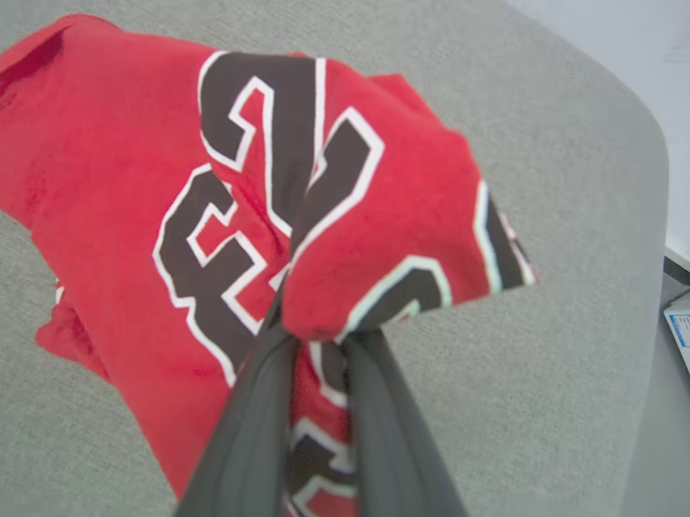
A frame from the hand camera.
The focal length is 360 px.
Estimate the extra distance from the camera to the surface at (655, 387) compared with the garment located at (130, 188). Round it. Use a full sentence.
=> In this image, the surface at (655, 387) is behind the garment located at (130, 188) by roughly 57 cm.
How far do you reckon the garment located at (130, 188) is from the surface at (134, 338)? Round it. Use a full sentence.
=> The distance from the garment located at (130, 188) to the surface at (134, 338) is 6 cm.
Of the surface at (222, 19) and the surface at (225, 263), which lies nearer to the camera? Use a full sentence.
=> Looking at the surface at (222, 19) and the surface at (225, 263), what sits nearer the lens is the surface at (225, 263).
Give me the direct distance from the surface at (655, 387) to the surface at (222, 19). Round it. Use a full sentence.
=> Measured point to point, the surface at (655, 387) and the surface at (222, 19) are 94 cm apart.
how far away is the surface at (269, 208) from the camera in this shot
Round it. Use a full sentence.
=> The range from the camera to the surface at (269, 208) is 10 cm.
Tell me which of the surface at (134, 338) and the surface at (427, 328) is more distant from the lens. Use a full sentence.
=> Measured from the camera, the farther of the surface at (134, 338) and the surface at (427, 328) is the surface at (427, 328).
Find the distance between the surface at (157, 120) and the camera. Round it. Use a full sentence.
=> From where the picture was taken, the surface at (157, 120) is about 13 cm away.
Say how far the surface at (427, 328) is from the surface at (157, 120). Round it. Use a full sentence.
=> Measured point to point, the surface at (427, 328) and the surface at (157, 120) are 18 cm apart.
